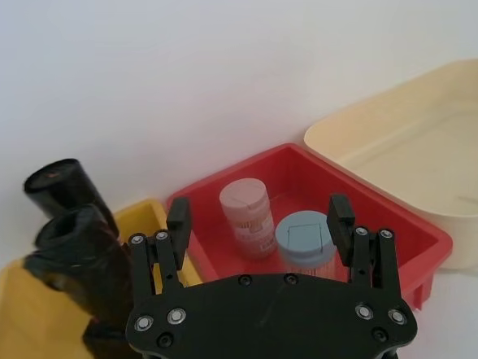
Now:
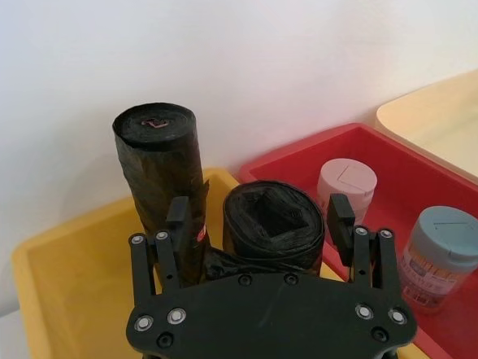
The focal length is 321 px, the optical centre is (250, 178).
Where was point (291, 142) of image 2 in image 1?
[222, 169]
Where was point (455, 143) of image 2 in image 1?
[419, 146]
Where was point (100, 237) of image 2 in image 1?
hidden
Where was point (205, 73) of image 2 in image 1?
[115, 131]
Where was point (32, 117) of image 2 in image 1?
out of view
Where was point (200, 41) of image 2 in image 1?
[103, 110]
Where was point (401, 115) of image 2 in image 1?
[345, 128]
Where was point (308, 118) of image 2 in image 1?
[233, 147]
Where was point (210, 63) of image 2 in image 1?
[117, 123]
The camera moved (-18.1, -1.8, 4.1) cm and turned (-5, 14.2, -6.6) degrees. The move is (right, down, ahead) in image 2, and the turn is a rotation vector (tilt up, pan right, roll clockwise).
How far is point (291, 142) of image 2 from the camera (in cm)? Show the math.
In image 1: (222, 169)
Lens distortion: small
Corrected for the turn = (222, 169) rotated by (5, -14.2, 6.6) degrees = (141, 131)
Disparity in x = 141 - 291 = -150 px
Pixels from centre = 141 - 250 = -109 px
Depth = (focal length * move right - pixels from centre * move ahead) / disparity = (321 * (-18.1) - (-109) * 4.1) / (-150) = (-5810.1 - (-446.9)) / (-150) = -5363.2 / (-150) = 35.8 cm
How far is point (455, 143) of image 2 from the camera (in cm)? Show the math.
In image 1: (419, 146)
Lens distortion: small
Corrected for the turn = (419, 146) rotated by (5, -14.2, 6.6) degrees = (332, 135)
Disparity in x = 332 - 455 = -123 px
Pixels from centre = 332 - 250 = 82 px
Depth = (focal length * move right - pixels from centre * move ahead) / disparity = (321 * (-18.1) - 82 * 4.1) / (-123) = (-5810.1 - 336.2) / (-123) = -6146.3 / (-123) = 50.0 cm
